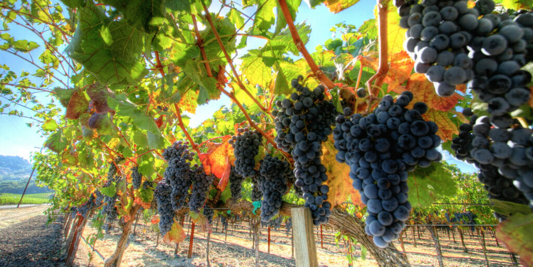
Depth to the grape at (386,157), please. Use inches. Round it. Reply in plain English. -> I'd estimate 11 inches.
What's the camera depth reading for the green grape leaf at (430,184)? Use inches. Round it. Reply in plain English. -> Depth: 14 inches.
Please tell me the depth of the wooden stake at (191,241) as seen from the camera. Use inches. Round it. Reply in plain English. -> About 121 inches from the camera.
